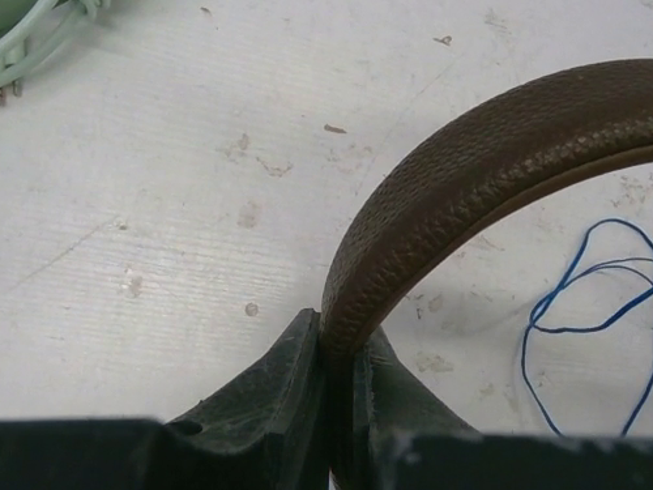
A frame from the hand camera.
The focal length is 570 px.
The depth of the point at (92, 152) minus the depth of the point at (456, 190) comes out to 19.7 centimetres.
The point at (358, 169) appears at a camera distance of 31.8 centimetres.
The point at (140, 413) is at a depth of 27.6 centimetres.
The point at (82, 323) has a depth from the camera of 28.0 centimetres.
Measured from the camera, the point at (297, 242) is 30.4 centimetres away.
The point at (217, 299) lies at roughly 29.2 centimetres from the camera.
